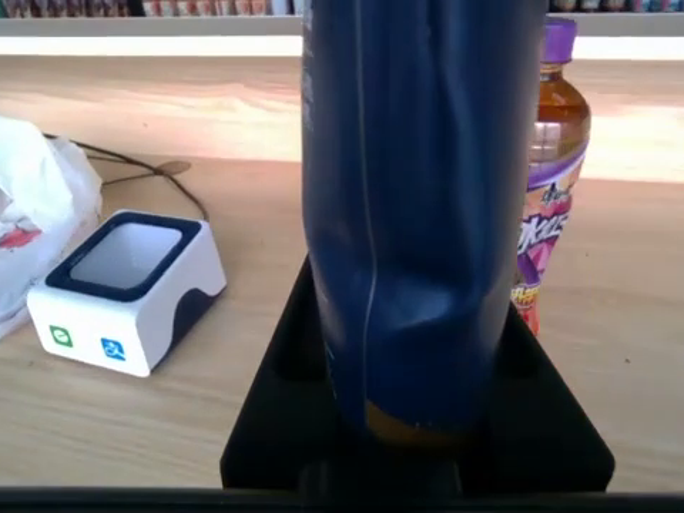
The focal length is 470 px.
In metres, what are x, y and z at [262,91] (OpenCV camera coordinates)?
(-0.098, -0.202, 0.576)

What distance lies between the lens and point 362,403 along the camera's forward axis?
2.61 inches

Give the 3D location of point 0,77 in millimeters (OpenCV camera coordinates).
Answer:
(-473, -248, 656)

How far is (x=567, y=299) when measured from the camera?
0.378m

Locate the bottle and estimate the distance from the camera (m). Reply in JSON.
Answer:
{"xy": [550, 185], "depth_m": 0.223}

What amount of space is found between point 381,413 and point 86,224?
1.552 feet

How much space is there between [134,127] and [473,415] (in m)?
0.693

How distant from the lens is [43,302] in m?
0.328

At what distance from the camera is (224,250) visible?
46.6cm

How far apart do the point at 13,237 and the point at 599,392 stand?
0.563m

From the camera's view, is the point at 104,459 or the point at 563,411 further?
the point at 104,459

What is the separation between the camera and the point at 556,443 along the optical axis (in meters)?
0.068

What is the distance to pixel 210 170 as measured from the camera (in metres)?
0.618

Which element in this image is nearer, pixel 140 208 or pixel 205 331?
pixel 205 331

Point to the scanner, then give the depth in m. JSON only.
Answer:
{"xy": [127, 289], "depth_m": 0.322}

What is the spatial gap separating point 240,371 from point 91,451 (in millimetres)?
100

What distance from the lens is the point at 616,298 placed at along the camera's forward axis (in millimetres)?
376

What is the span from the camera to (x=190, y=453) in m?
0.285

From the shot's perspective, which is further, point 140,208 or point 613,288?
point 140,208

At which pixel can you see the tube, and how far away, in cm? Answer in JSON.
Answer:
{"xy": [409, 214], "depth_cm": 5.2}
